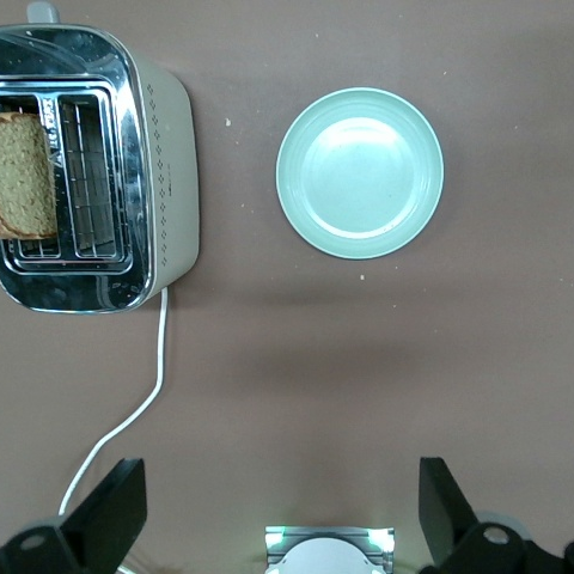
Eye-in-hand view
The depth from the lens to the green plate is 568 mm.
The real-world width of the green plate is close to 201 mm.
